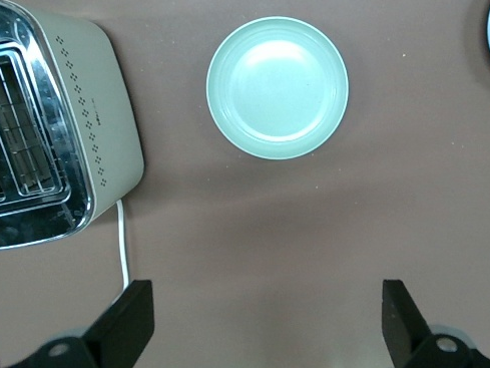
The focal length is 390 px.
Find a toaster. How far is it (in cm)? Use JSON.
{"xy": [48, 91], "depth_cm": 37.6}
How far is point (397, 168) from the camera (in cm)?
59.4
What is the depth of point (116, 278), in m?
0.609
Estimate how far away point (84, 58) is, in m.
0.442
